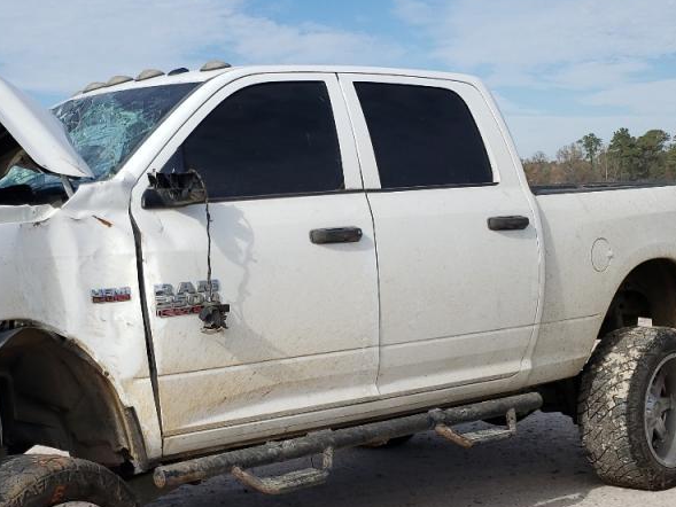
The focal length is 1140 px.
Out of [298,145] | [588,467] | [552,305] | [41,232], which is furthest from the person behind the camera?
[588,467]

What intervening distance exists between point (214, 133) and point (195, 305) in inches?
30.8

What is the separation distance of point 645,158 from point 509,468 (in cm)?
4928

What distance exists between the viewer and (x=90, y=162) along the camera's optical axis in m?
4.72

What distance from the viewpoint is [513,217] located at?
18.7 ft

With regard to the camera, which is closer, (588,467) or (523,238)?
(523,238)

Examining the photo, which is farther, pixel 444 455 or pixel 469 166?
pixel 444 455

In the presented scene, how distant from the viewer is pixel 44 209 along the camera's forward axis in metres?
4.15

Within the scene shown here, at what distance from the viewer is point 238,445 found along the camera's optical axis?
4.70 metres

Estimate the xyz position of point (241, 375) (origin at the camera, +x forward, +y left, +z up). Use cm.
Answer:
(459, 39, -50)

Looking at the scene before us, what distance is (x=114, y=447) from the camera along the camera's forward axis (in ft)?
14.4

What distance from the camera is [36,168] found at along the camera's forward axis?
4549mm

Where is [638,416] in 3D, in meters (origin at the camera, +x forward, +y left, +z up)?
(6.26, -1.60, -0.88)

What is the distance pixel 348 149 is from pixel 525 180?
119 cm

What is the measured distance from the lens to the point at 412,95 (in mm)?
5626

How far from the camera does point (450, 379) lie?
18.1ft

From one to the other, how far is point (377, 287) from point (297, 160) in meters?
0.66

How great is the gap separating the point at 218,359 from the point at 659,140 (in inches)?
2196

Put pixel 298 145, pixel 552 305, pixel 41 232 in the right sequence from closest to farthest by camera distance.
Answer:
pixel 41 232 → pixel 298 145 → pixel 552 305

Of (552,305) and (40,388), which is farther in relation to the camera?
(552,305)

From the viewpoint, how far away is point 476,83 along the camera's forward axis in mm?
6081

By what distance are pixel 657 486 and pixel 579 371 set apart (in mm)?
797

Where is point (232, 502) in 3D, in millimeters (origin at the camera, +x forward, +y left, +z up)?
(6387, 599, -1426)
